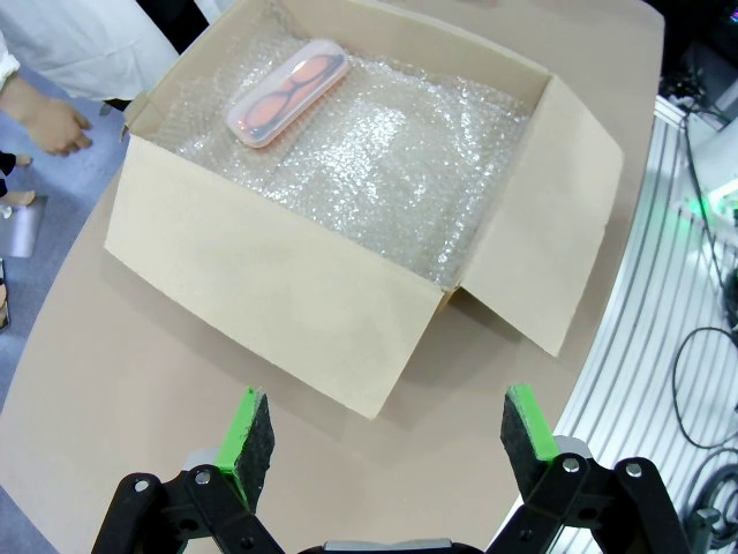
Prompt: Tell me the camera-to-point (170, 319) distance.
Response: 16.5 inches.

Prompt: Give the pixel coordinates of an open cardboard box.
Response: (264, 293)

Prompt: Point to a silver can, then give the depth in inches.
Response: Silver can not visible.

